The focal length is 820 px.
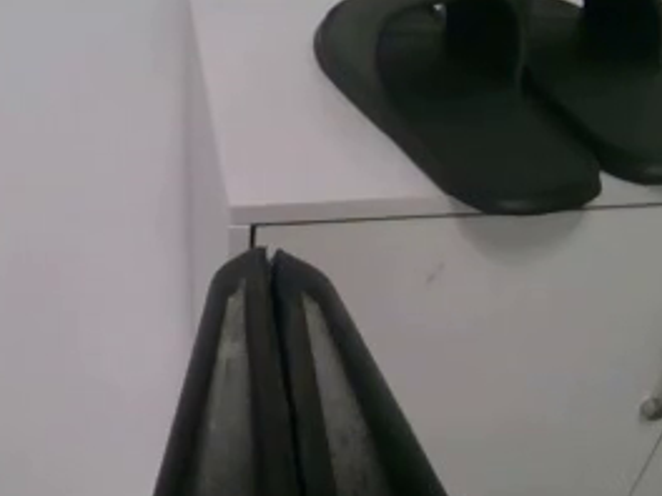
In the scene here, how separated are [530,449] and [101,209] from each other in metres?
0.325

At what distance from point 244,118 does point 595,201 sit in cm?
14.2

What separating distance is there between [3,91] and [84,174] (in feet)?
0.251

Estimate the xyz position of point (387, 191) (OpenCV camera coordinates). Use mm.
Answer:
(19, -20, 310)

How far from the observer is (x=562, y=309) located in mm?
368

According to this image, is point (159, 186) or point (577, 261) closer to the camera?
point (577, 261)

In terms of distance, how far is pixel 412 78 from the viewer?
0.359 meters

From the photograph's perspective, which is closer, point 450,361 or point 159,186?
point 450,361

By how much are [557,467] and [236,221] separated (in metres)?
0.243

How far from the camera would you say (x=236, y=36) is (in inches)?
16.76

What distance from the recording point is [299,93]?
373 millimetres

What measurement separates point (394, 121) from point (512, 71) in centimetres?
6.8

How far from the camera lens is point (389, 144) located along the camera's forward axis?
34.0 cm

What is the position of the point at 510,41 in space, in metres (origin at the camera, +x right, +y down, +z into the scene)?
(0.074, -0.088, 0.373)

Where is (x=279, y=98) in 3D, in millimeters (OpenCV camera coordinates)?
(-24, -65, 366)

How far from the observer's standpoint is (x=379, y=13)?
1.194ft

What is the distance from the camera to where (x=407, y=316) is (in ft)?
1.137

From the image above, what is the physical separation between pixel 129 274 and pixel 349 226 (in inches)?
13.14

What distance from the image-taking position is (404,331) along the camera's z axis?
0.351 m

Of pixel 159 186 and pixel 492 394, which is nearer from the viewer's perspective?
pixel 492 394

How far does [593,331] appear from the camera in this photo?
1.253ft
